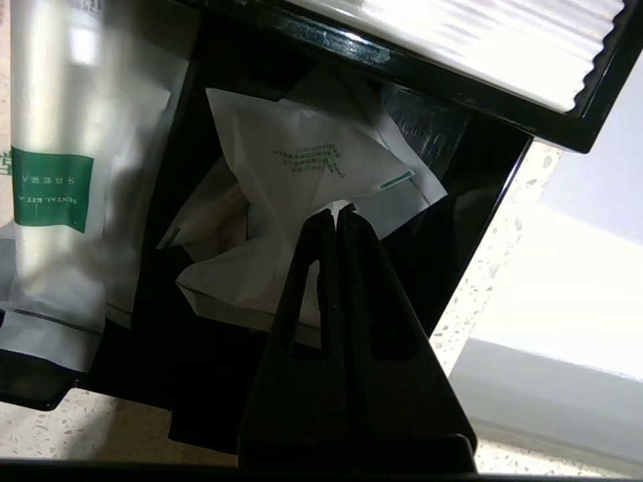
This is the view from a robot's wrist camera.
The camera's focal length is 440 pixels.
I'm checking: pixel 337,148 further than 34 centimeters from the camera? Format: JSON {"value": false}
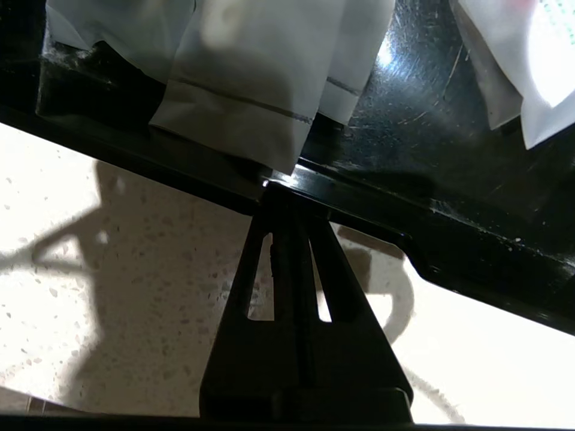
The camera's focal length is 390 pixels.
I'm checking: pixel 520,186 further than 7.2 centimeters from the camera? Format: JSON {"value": true}
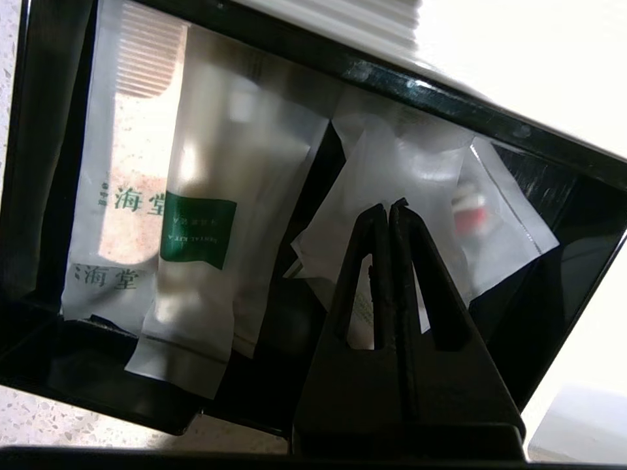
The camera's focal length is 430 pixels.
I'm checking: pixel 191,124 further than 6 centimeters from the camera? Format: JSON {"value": true}
